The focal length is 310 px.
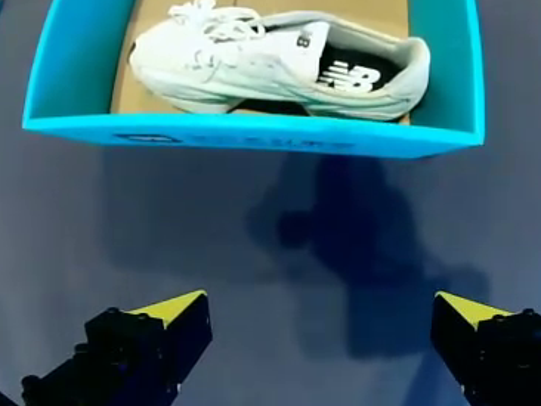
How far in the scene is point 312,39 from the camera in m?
0.21

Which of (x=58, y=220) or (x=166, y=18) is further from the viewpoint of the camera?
(x=58, y=220)

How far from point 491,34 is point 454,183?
220mm

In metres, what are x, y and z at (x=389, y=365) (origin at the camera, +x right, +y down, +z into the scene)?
(0.141, 0.208, 0.333)

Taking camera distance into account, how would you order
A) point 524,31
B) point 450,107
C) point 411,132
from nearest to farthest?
point 411,132 → point 450,107 → point 524,31

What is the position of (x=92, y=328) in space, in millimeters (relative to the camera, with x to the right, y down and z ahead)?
(-51, 35, 72)

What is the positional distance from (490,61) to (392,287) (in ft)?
1.03

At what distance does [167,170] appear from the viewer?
33.9 centimetres

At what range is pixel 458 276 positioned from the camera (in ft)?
1.04

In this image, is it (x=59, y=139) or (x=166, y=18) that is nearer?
(x=166, y=18)

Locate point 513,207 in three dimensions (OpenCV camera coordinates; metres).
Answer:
(0.303, 0.010, 0.306)

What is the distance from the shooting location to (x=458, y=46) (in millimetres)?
190

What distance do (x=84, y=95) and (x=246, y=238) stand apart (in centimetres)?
24.0

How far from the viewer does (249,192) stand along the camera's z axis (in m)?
0.33

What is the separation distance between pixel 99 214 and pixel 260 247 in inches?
8.21

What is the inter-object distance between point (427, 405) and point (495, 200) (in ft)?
1.00

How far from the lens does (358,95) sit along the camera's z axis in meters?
0.22

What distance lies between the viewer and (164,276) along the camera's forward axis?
34.8 centimetres

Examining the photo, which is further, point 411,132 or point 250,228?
point 250,228

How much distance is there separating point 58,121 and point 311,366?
1.199 feet

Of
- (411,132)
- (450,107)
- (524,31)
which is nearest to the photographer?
(411,132)

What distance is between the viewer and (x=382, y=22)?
299mm

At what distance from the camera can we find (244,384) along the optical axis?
351mm
